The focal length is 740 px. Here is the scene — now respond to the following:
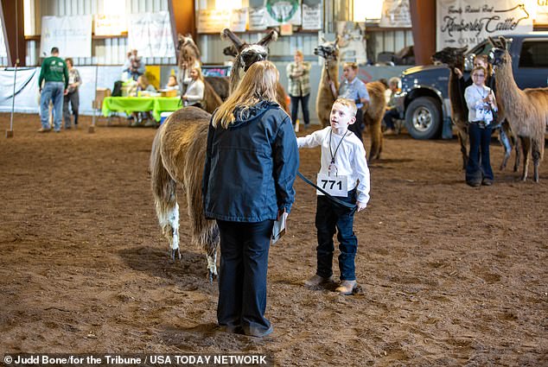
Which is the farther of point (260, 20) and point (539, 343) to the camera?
point (260, 20)

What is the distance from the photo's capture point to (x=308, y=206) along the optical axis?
8.88 m

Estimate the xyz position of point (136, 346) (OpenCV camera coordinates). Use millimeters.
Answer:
(-772, 915, 4129)

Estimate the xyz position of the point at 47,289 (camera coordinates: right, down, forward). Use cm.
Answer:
(-162, 76, 527)

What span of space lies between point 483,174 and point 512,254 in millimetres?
4159

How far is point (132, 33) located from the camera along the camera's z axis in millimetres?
26453

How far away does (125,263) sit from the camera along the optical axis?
611 cm

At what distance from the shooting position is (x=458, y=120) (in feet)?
36.7

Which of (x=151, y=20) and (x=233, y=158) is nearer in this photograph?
(x=233, y=158)

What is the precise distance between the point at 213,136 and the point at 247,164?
31 cm

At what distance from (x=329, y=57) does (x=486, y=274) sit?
22.5 feet

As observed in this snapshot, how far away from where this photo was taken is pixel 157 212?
6293 millimetres

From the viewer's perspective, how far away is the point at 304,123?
1972 centimetres

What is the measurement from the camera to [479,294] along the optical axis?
17.4 ft

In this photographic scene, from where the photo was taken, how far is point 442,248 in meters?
6.75

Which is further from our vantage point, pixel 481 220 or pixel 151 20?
pixel 151 20

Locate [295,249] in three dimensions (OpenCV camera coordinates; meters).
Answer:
(0.19, 0.60, 6.67)

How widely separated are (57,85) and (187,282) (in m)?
14.4

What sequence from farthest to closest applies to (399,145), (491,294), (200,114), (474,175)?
(399,145) → (474,175) → (200,114) → (491,294)

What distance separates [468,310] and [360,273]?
44.6 inches

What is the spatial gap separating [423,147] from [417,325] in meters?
11.3

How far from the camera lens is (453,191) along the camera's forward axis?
1002 centimetres

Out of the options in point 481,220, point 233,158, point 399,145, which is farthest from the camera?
point 399,145
